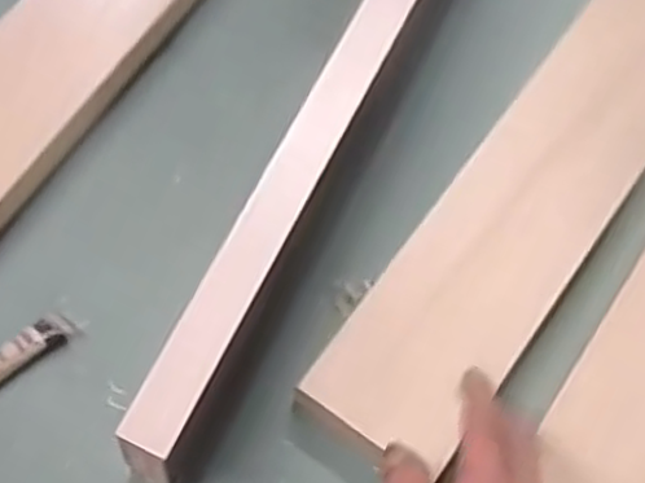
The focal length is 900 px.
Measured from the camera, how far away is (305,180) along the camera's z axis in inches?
23.63

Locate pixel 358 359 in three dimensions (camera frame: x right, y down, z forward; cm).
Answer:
(2.3, 8.3, 63.4)

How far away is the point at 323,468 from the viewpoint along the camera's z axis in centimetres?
63.2

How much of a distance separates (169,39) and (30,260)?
0.755 ft

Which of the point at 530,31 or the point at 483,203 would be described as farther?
the point at 530,31

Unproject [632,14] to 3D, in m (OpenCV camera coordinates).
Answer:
(0.250, -0.185, 0.783)

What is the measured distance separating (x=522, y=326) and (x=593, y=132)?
17.2 cm

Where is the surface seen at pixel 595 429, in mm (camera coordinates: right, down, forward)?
(182, 128, 636)

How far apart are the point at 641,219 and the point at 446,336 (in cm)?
19.0

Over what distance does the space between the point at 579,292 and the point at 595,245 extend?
0.140 ft

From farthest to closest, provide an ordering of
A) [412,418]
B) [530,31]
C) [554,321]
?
[530,31] > [554,321] > [412,418]

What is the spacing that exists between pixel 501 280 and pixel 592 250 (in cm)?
8.9

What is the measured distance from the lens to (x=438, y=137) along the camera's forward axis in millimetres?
777

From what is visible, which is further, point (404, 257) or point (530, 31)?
point (530, 31)

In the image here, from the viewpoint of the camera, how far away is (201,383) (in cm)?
53.7

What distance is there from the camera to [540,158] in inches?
27.93

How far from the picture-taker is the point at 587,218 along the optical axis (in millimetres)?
694

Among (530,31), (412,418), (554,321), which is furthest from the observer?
(530,31)

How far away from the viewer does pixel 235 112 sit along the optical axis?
2.424ft

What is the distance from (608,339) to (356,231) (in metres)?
0.20

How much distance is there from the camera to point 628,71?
756 millimetres

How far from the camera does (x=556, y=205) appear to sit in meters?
0.69
